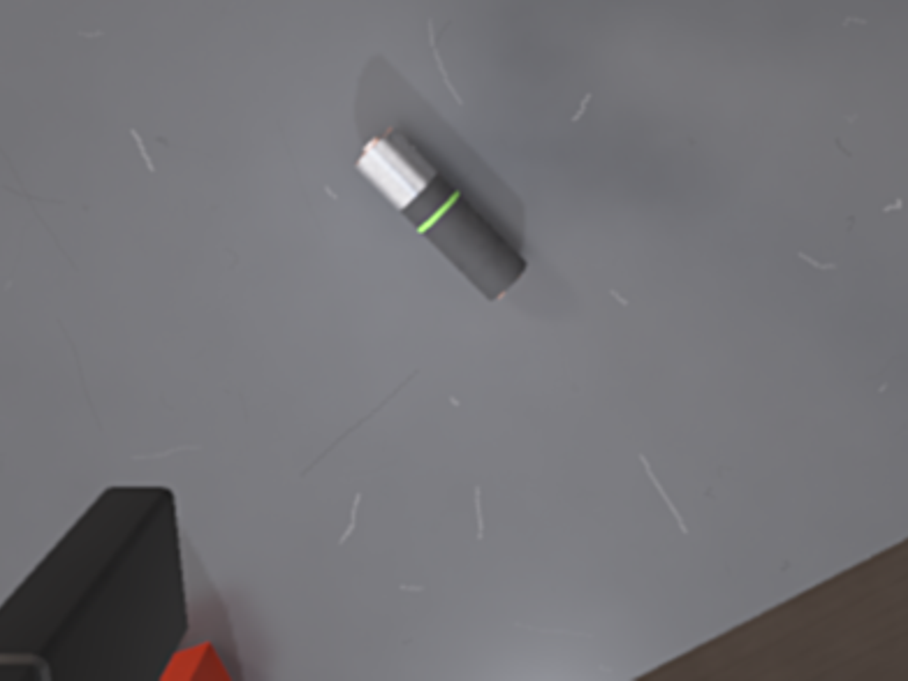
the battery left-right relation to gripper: left
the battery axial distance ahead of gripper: 12.2 cm
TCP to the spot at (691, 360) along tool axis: 13.6 cm
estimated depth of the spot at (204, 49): 22.9 cm
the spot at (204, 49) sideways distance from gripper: left 9.0 cm
